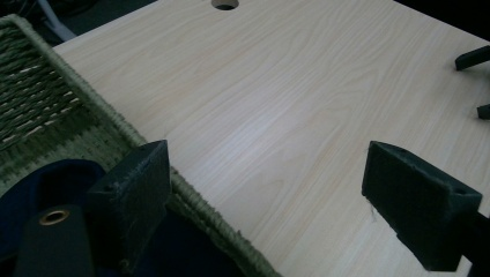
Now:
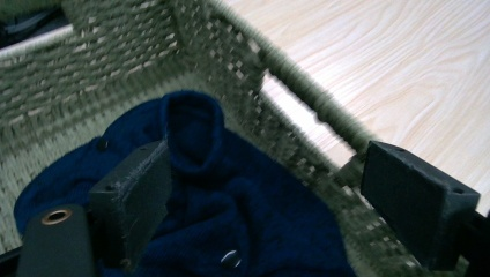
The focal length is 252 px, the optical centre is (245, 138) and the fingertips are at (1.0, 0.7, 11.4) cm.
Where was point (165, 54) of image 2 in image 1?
[69, 110]
